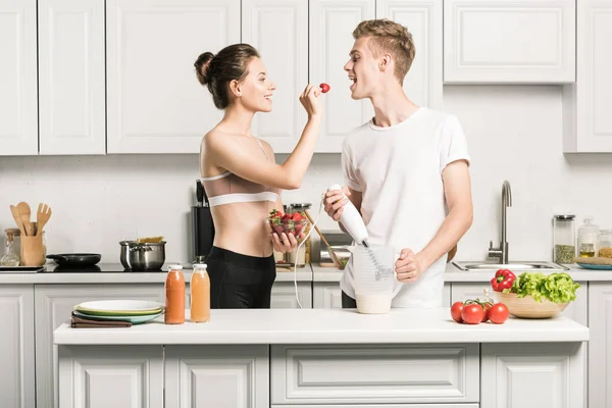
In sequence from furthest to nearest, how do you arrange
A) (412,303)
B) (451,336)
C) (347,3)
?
(347,3)
(412,303)
(451,336)

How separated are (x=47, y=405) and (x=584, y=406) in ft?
8.55

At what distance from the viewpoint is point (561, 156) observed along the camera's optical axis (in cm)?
464

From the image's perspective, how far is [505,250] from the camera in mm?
4504

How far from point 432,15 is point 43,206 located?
2270mm

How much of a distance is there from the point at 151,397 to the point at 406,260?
865mm

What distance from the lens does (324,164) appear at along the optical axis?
4602 millimetres

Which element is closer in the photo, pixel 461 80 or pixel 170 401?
pixel 170 401

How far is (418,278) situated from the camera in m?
2.77

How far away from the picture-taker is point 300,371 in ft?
7.88

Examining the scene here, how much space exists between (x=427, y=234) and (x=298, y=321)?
579mm

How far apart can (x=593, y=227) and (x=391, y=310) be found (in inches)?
85.7

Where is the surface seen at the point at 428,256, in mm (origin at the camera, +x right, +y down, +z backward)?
(393, 168, -2697)

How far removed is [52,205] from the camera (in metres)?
4.61

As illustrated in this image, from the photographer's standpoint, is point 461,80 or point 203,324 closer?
point 203,324

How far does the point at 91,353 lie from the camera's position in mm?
2385

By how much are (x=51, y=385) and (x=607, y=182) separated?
3.11 meters

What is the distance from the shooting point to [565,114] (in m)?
4.55

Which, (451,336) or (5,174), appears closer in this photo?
(451,336)

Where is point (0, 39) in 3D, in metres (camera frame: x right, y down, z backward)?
(-1.52, -0.82, -4.19)

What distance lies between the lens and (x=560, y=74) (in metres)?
4.26

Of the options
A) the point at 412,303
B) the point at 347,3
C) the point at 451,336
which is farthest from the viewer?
the point at 347,3

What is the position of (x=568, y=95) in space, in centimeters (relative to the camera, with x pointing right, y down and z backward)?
(139, -57, -446)
